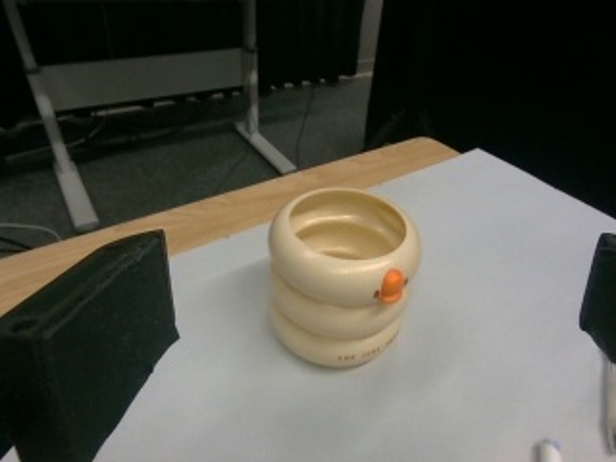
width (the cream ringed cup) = 93 mm
